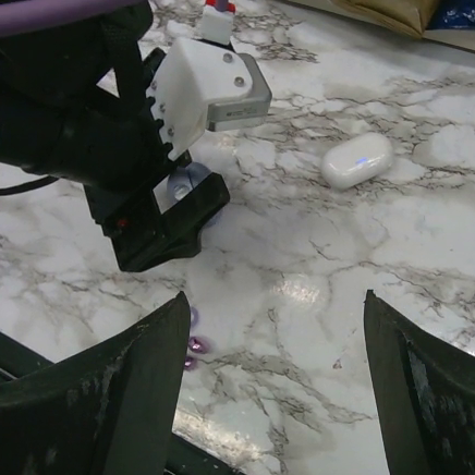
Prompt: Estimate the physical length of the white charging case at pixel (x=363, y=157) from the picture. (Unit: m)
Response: Approx. 0.066 meters.

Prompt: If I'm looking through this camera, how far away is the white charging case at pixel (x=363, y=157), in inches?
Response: Approx. 14.8 inches.

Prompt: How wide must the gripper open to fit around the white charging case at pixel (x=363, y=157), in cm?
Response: Approx. 3.8 centimeters.

